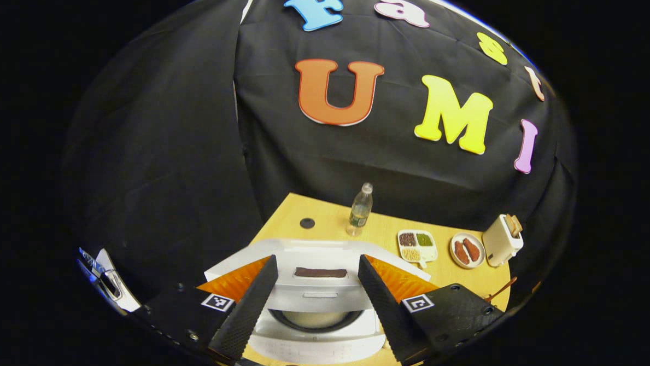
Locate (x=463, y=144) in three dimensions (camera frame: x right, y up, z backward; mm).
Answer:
(537, 175, -507)

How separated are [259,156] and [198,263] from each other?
65.2 cm

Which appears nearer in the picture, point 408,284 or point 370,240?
point 408,284

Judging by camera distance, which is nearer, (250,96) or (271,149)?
(250,96)

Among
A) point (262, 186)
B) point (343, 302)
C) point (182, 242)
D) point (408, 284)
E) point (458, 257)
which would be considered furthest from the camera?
point (262, 186)

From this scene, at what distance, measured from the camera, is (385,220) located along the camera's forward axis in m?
0.610

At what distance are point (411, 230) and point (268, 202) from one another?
68.9 cm

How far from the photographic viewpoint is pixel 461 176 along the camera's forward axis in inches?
22.51

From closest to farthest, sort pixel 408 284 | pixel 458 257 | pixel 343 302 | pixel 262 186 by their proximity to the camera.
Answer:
pixel 408 284 → pixel 343 302 → pixel 458 257 → pixel 262 186

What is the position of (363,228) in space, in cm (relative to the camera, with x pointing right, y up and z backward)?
(13.4, -17.7, -57.4)

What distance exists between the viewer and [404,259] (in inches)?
17.47

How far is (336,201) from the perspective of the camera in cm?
76.6

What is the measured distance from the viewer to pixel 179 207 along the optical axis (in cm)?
47.2

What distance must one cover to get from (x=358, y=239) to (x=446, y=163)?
48.1cm

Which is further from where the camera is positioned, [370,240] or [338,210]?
[338,210]

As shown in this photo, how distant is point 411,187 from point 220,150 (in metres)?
0.782

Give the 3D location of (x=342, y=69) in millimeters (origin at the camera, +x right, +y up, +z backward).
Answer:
(62, 454, -494)

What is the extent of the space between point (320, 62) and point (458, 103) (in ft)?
1.753

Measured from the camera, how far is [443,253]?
457 millimetres

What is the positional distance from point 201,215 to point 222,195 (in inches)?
5.45

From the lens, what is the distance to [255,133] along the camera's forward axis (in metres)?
0.683

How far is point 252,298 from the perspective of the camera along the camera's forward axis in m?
0.077

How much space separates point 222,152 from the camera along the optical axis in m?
0.592
